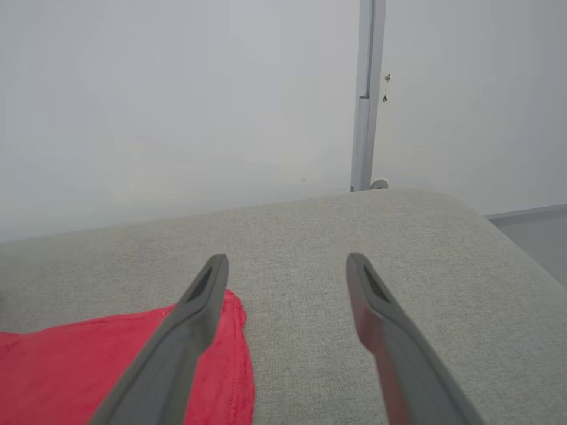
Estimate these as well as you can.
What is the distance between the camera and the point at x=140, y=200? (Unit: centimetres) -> 58.9 centimetres
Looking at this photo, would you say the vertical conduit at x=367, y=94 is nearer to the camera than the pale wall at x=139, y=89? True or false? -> False
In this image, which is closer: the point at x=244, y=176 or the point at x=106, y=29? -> The point at x=106, y=29
